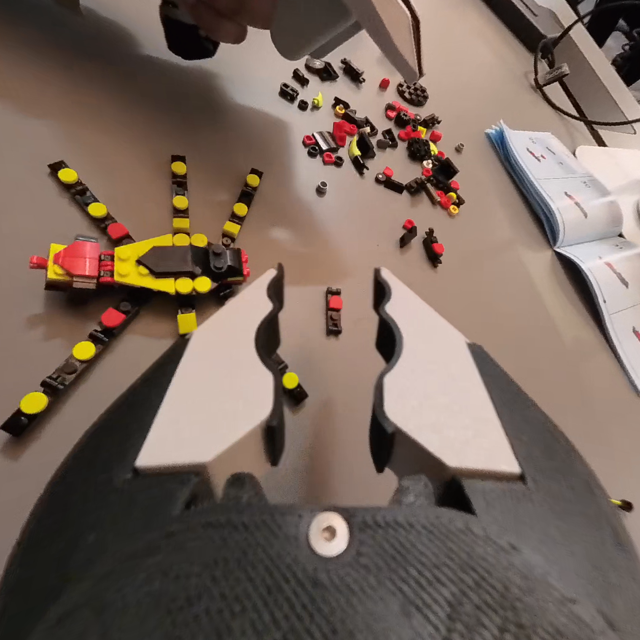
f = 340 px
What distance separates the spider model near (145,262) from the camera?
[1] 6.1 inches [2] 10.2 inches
[1] 6.1 inches

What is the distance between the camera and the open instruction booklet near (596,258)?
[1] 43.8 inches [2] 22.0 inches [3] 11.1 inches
[3] 11.1 inches

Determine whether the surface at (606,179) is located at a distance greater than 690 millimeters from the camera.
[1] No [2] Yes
[1] No

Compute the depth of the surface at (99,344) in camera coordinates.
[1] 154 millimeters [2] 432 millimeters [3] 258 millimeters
[1] 154 millimeters

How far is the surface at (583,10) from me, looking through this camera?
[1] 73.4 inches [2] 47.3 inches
[1] 73.4 inches

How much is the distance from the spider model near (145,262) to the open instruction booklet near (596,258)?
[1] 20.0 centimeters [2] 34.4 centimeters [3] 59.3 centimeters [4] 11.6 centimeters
[2] 34.4 centimeters

